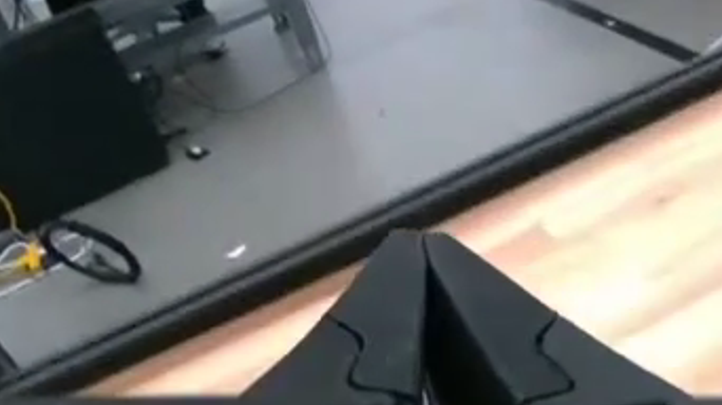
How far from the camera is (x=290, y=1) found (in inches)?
106.53

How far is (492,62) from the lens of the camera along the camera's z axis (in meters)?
2.409

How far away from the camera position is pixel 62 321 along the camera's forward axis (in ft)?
6.251

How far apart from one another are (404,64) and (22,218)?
145.5 centimetres

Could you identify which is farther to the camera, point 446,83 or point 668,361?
point 446,83

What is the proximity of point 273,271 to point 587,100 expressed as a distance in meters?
1.846

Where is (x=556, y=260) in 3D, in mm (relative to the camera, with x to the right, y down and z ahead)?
(106, 31, 374)

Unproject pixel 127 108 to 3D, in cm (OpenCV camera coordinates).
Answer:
(-80.0, -32.3, 232.4)

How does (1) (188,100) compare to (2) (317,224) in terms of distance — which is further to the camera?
(1) (188,100)

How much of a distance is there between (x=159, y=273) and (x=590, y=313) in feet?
5.795

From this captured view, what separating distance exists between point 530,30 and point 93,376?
7.814 feet

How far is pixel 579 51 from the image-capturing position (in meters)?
2.305

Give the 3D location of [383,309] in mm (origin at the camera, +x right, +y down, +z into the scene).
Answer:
(2, 12, 79)

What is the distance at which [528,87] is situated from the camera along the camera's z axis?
7.255 feet

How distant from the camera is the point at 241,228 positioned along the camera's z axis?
6.637ft

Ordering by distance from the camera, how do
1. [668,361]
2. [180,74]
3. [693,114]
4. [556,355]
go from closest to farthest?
[556,355] < [668,361] < [693,114] < [180,74]

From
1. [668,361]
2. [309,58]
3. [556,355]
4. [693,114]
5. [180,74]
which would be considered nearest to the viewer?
[556,355]

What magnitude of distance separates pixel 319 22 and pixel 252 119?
839mm

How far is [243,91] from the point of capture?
279.0 cm

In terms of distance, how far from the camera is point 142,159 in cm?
241.6

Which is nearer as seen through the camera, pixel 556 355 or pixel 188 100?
pixel 556 355

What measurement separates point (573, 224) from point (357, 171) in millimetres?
1717

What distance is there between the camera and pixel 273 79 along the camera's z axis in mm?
2806
